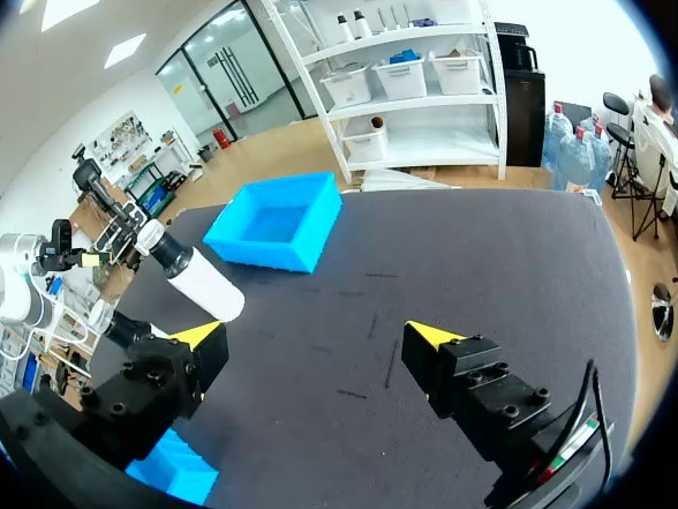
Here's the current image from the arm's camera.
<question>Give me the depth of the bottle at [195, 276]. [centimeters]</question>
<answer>29.1 centimeters</answer>
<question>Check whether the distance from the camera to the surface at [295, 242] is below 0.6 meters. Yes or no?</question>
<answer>yes</answer>
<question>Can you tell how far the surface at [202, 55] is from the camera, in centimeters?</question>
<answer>255.5 centimeters</answer>
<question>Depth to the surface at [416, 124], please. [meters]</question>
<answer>1.664 meters</answer>
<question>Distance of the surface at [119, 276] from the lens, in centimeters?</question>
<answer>245.6 centimeters</answer>
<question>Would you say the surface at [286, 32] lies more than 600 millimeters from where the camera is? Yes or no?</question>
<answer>yes</answer>
